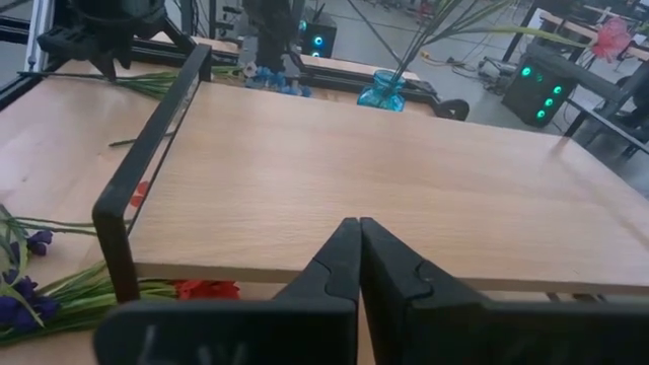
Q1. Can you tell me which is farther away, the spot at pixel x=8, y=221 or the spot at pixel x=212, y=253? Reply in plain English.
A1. I'd go with the spot at pixel x=8, y=221.

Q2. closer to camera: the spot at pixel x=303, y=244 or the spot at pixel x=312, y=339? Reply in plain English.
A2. The spot at pixel x=312, y=339, it seems.

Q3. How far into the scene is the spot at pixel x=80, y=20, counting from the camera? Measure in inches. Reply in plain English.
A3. The depth is 17.7 in.

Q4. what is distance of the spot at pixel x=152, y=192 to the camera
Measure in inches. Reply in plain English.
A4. Somewhere near 6.9 in.

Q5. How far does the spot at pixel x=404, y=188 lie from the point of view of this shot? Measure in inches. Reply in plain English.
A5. Around 9.0 in.

